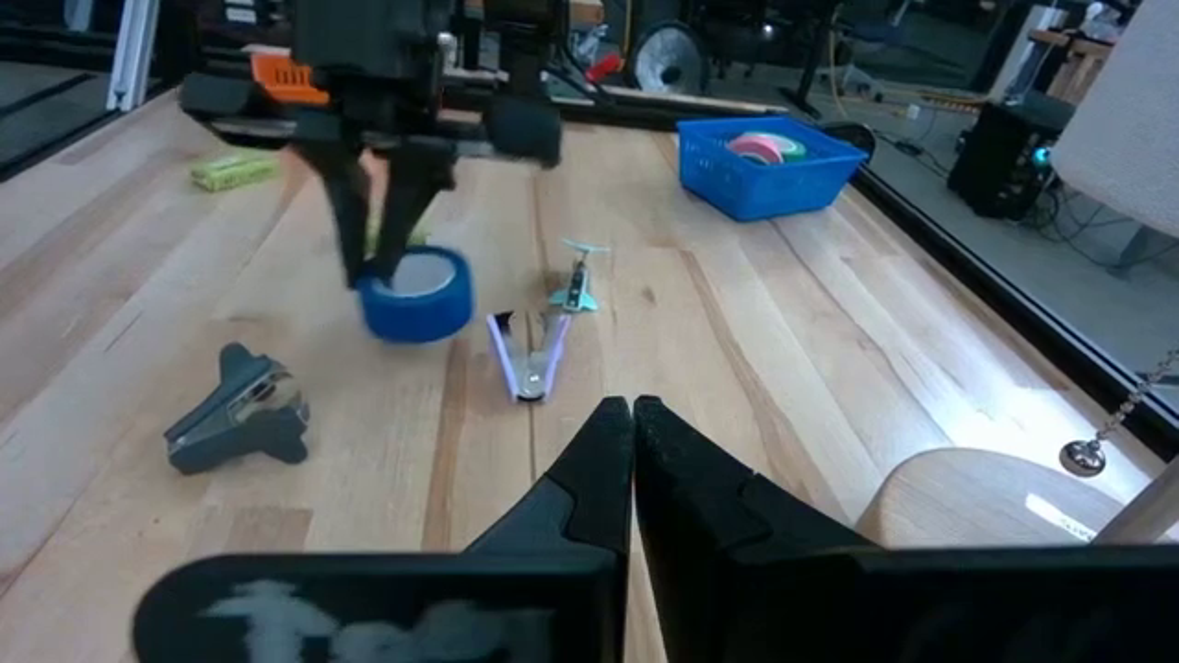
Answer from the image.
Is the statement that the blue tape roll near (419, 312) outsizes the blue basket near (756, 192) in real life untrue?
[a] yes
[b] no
a
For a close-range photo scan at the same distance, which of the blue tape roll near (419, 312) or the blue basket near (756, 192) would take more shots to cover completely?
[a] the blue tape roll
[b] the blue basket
b
